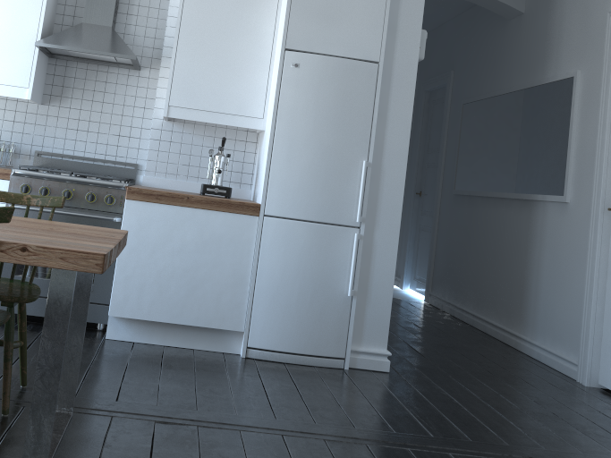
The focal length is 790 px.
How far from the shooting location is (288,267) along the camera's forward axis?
4.67 m

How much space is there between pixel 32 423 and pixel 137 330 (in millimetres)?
2078

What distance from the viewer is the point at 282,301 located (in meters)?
4.68

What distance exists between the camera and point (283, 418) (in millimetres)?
3630

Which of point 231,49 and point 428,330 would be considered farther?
point 428,330

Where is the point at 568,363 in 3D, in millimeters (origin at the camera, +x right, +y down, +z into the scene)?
(1750, 874, 5639)

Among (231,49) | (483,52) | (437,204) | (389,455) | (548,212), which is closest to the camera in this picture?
(389,455)

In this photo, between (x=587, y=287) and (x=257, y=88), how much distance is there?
2.52 m

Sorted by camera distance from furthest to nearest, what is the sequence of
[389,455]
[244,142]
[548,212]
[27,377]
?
1. [548,212]
2. [244,142]
3. [27,377]
4. [389,455]

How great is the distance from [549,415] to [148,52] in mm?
3305

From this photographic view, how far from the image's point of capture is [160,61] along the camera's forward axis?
5316 mm

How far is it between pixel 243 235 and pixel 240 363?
70 cm

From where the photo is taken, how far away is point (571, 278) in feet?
18.7

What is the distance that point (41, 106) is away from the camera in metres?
5.21

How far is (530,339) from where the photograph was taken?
6.21m

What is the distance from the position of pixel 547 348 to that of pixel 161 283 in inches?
114

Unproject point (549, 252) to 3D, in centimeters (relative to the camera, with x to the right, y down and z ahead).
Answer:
(178, 16, 602)

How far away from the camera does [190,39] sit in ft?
15.8

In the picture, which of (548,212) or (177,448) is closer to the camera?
(177,448)

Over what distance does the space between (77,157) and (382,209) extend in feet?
6.83

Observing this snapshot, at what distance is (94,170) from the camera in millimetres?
5280

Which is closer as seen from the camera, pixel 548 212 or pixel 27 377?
pixel 27 377

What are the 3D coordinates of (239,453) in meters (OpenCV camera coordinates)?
(-0.25, 0.82, 3.08)
